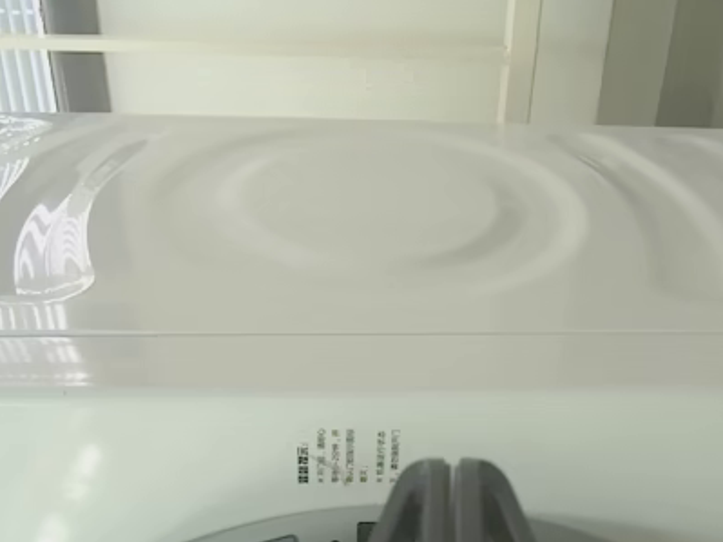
In this image, the depth of the surface at (640, 202) is roughly 60.9 cm.
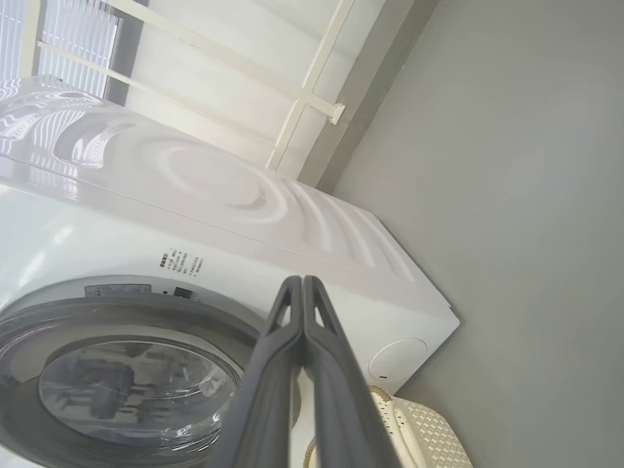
In this image, the depth of the surface at (296, 132) is roughly 134.8 cm.
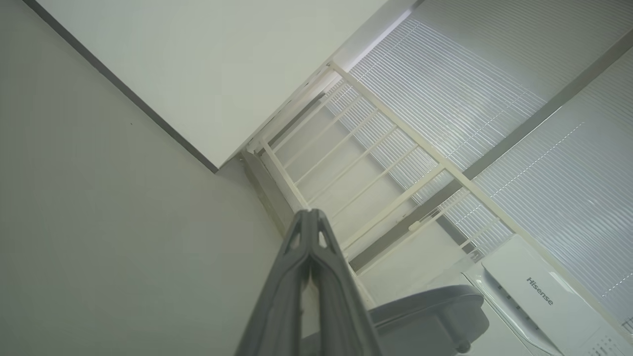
In this image, the depth of the surface at (578, 341) is roughly 38.4 cm.
